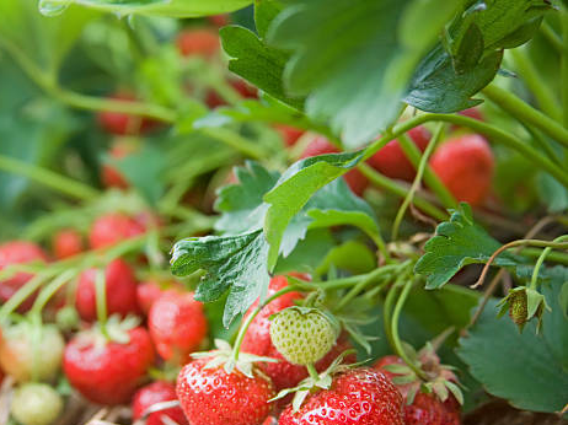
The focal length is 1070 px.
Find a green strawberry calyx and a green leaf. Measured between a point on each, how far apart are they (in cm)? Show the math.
Green strawberry calyx: at (317, 380), depth ≈ 30.4 cm
Green leaf: at (300, 192), depth ≈ 28.0 cm
Gap in the image plane ≈ 5.2 cm
Depth gap = 30.4 − 28.0 = 2.4 cm
Total distance = √(gap in the image plane² + depth gap²) = √(5.2² + 2.4²) = 5.7 cm
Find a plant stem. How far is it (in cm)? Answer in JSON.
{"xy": [31, 173], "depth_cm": 46.8}
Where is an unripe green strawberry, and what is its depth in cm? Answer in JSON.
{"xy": [304, 333], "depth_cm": 29.8}
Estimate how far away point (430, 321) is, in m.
0.35
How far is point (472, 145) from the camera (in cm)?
40.1
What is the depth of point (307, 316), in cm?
30.1
